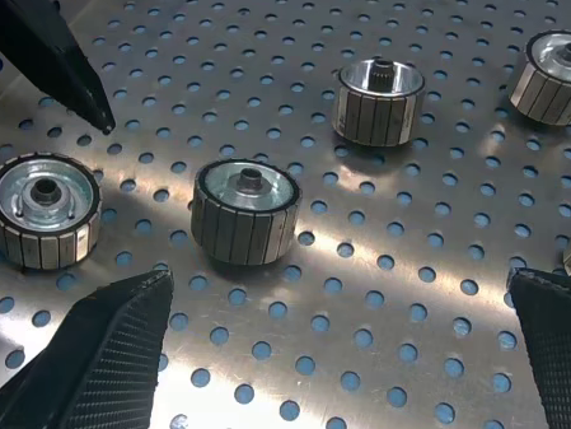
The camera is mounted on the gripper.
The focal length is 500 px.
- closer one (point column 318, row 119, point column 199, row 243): Point column 199, row 243
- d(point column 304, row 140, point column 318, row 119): 1.6 cm
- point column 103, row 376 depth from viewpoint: 6.8 cm
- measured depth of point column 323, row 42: 27.2 cm
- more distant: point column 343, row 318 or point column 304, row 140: Point column 304, row 140
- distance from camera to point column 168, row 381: 16.9 cm
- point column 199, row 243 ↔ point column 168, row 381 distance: 4.9 cm
